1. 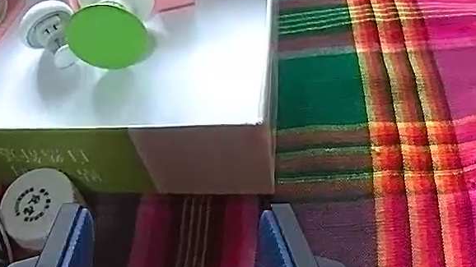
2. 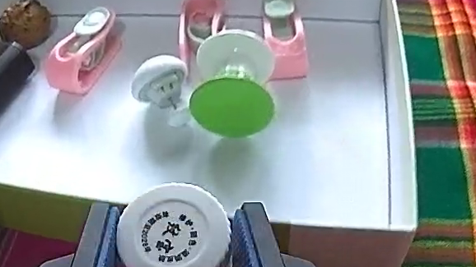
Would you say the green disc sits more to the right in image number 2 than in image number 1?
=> Yes
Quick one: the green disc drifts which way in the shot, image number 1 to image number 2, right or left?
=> Right
